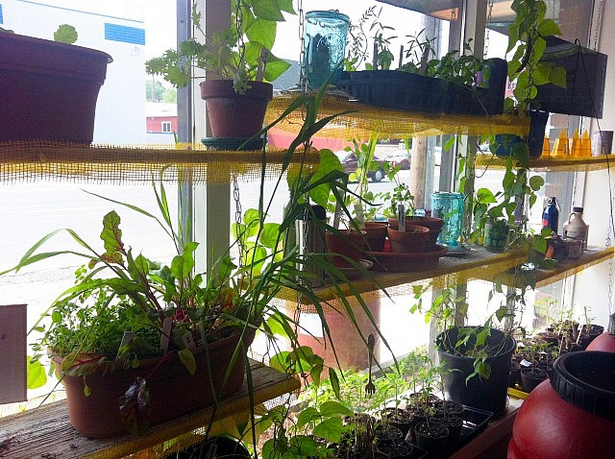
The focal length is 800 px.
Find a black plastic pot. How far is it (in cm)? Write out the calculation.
Position in the image: (477, 384)
Edges: (444, 332), (505, 409)
Span in the image = sqrt((505 - 444)^2 + (409 - 332)^2) = 98 px
True span: about 32.7 cm
Distance from the camera = focal length * true span / span in the image = 800 * 32.7 / 98 = 266.9 cm
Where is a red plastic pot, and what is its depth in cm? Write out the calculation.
Position in the image: (235, 108)
Edges: (201, 98), (266, 109)
Span in the image = sqrt((266 - 201)^2 + (109 - 98)^2) = 66 px
True span: about 14.8 cm
Distance from the camera = focal length * true span / span in the image = 800 * 14.8 / 66 = 179.4 cm
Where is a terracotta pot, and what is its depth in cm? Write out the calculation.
Position in the image: (160, 387)
Edges: (68, 410), (245, 362)
Span in the image = sqrt((245 - 68)^2 + (410 - 362)^2) = 183 px
True span: about 36.5 cm
Distance from the camera = focal length * true span / span in the image = 800 * 36.5 / 183 = 159.6 cm
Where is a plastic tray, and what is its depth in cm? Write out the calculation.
Position in the image: (471, 426)
Edges: (449, 454), (483, 410)
Span in the image = sqrt((483 - 449)^2 + (454 - 410)^2) = 56 px
True span: about 18.1 cm
Distance from the camera = focal length * true span / span in the image = 800 * 18.1 / 56 = 258.6 cm
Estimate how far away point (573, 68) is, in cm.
290.9
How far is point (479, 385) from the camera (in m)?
2.646
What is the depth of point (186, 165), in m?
1.711
